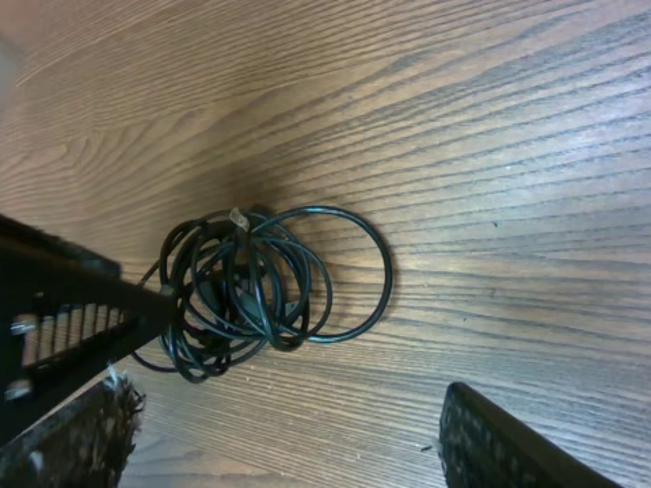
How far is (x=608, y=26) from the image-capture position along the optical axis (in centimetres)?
21.8

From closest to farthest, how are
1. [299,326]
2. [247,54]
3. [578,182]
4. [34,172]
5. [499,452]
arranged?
[499,452] → [578,182] → [299,326] → [247,54] → [34,172]

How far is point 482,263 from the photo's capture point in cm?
25.1

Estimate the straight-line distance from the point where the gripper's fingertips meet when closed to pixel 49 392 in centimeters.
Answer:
10.2

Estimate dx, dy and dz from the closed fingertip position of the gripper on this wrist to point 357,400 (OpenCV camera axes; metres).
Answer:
(0.028, 0.069, 0.197)

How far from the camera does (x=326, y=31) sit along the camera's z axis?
290 mm

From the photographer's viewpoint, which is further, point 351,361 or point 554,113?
point 351,361

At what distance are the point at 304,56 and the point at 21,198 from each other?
39.8cm

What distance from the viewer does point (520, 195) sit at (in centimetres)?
24.0

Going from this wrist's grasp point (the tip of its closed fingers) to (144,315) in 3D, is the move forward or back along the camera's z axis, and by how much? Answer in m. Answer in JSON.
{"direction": "forward", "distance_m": 0.080}

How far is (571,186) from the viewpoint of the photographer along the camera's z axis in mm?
229

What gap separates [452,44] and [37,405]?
0.26 m

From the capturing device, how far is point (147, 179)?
0.38m

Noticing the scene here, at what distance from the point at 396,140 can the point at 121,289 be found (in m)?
0.18

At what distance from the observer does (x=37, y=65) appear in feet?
1.51

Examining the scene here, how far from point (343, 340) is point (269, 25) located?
0.23 meters

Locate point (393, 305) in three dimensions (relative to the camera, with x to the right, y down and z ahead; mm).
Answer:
(42, 38, 277)

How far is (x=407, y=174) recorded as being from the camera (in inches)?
10.58

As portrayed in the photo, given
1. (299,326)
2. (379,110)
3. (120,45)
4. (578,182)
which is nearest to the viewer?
(578,182)

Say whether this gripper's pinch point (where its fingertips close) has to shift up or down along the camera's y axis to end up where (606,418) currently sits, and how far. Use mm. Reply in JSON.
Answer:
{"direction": "down", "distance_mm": 52}

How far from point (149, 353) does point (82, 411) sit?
0.35m

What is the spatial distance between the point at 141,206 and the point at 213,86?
0.13 meters

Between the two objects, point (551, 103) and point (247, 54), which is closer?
point (551, 103)

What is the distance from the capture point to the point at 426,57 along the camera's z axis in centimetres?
26.0

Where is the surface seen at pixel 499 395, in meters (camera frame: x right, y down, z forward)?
(0.096, 0.084, 0.250)

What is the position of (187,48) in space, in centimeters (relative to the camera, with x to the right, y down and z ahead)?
(-11.2, -16.0, 35.0)

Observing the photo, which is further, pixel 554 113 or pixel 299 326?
pixel 299 326
